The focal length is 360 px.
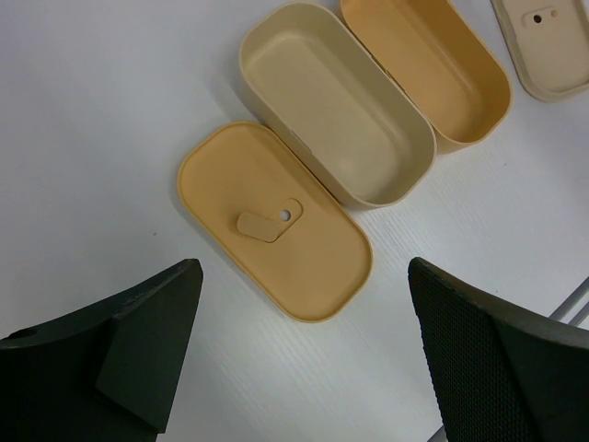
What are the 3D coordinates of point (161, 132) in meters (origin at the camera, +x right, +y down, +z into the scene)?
(-0.117, -0.076, 0.304)

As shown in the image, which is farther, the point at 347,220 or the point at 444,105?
the point at 444,105

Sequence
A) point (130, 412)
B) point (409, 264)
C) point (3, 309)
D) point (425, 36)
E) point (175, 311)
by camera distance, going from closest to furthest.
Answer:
point (130, 412), point (175, 311), point (3, 309), point (409, 264), point (425, 36)

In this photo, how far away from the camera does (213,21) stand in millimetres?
323

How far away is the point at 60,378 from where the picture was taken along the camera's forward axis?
66 mm

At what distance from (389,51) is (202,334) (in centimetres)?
32.1

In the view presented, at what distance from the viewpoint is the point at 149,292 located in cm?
10.5

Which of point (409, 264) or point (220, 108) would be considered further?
point (409, 264)

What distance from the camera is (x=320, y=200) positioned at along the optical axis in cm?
32.3

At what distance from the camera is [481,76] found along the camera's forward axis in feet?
1.174

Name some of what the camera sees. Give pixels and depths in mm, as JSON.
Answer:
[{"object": "orange lid", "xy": [273, 221], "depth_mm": 314}]

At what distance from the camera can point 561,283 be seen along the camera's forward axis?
38.2cm

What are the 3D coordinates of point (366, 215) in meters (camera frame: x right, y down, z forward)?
(0.064, -0.005, 0.339)

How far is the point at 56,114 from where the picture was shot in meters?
0.287

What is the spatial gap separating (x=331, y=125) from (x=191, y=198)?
144mm

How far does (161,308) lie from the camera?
109 millimetres

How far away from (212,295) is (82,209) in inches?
4.89

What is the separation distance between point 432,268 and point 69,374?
11.0cm
